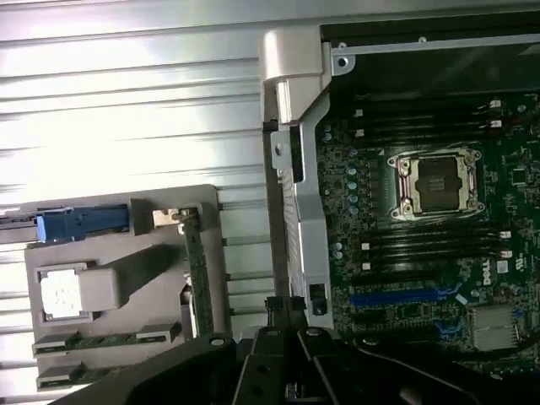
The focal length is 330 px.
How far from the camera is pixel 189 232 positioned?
0.30 meters

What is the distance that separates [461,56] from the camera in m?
0.24

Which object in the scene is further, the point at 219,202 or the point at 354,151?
the point at 219,202

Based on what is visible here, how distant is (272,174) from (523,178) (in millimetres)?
274

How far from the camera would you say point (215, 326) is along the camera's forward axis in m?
0.37

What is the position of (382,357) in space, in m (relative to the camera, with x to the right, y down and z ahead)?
(0.032, 0.043, 0.094)

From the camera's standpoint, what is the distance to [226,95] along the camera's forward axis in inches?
14.53

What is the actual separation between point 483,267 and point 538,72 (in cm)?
19.8

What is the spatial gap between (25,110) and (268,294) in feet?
1.12

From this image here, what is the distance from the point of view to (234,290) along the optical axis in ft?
1.23

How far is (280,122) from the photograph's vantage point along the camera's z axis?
216 mm

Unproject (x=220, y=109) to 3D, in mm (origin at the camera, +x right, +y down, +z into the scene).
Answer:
(-54, -108, 370)

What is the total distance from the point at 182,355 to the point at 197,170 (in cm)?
29.6

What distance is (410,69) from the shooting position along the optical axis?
0.26 m

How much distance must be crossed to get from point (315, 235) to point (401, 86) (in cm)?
20.6

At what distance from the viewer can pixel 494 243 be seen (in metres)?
0.35

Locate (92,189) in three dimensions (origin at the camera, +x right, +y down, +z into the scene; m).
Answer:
(-0.198, -0.019, 0.369)

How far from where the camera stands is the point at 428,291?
35.5 centimetres

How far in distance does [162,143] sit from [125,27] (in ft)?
0.44
